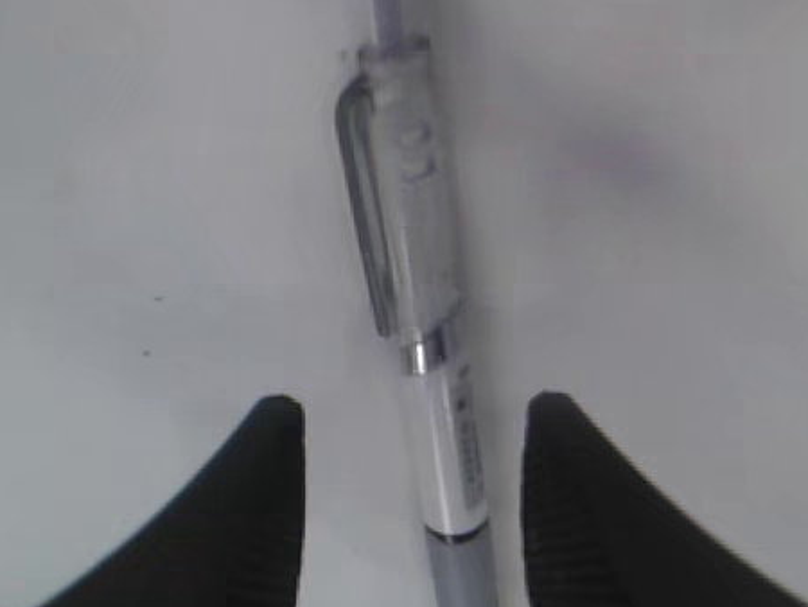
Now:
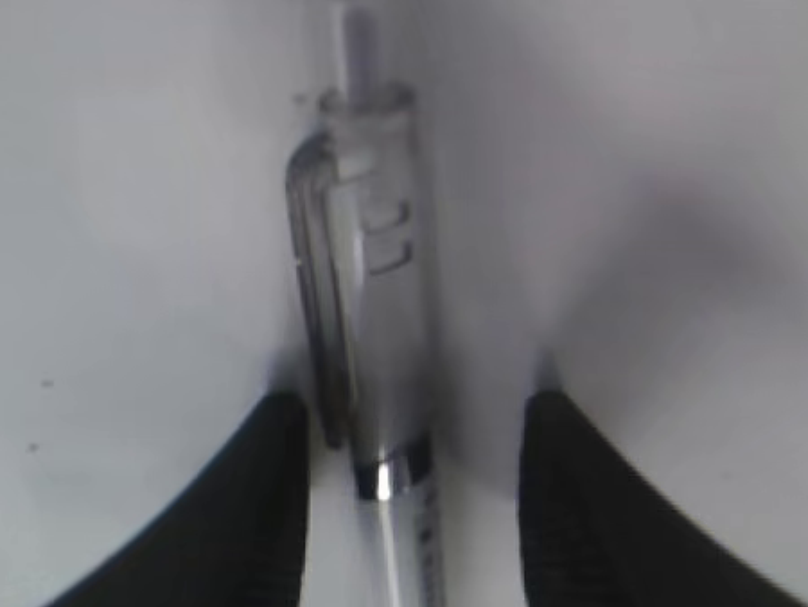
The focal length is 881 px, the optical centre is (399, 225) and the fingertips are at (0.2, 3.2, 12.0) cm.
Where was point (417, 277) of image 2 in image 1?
[441, 187]
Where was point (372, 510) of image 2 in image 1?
[414, 383]
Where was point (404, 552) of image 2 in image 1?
[443, 415]
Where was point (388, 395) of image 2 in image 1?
[423, 284]
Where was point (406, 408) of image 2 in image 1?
[438, 295]
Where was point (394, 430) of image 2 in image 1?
[429, 311]
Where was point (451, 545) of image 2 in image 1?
[483, 416]
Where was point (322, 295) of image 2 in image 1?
[366, 204]
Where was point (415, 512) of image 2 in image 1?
[451, 383]
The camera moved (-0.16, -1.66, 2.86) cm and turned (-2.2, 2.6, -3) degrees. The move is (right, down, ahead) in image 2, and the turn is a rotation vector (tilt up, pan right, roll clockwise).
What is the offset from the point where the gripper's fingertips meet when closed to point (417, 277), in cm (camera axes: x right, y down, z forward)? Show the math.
In image 1: (441, 187)
Lens distortion: small
With the camera's turn undone = (441, 187) rotated by (2.2, -2.6, 3) degrees = (404, 154)
Disparity in y = 154 − 277 = -123 px
Pixels from centre = 154 − 225 = -71 px
Depth = (focal length × move down − pixels from centre × move ahead) / disparity = (881 × (-1.66) − (-71) × 2.86) / (-123) = (-1462.46 − (-203.06)) / (-123) = -1259.4 / (-123) = 10.2 cm
Right of the camera = (x − centre x) × depth / focal length = (417 − 399) × 10.2 / 881 = 0.2 cm
Down from the camera = (y − centre y) × depth / focal length = (277 − 225) × 10.2 / 881 = 0.6 cm
From the fingertips = (right, down, depth) − fingertips = (0.2, 0.6, 10.2) − (0.2, 3.2, 12.0) = (0.0, -2.6, -1.8) cm
Between the fingers? no
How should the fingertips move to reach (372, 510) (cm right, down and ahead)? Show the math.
In image 1: (414, 383)
Lens distortion: small
With the camera's turn undone = (414, 383) rotated by (2.2, -2.6, 3) degrees = (367, 348)
Disparity in y = 348 − 510 = -162 px
Pixels from centre = 348 − 225 = 123 px
Depth = (focal length × move down − pixels from centre × move ahead) / disparity = (881 × (-1.66) − 123 × 2.86) / (-162) = (-1462.46 − 351.78) / (-162) = -1814.24 / (-162) = 11.2 cm
Right of the camera = (x − centre x) × depth / focal length = (372 − 399) × 11.2 / 881 = -0.3 cm
Down from the camera = (y − centre y) × depth / focal length = (510 − 225) × 11.2 / 881 = 3.6 cm
From the fingertips = (right, down, depth) − fingertips = (-0.3, 3.6, 11.2) − (0.2, 3.2, 12.0) = (-0.5, 0.4, -0.8) cm
Between the fingers? yes
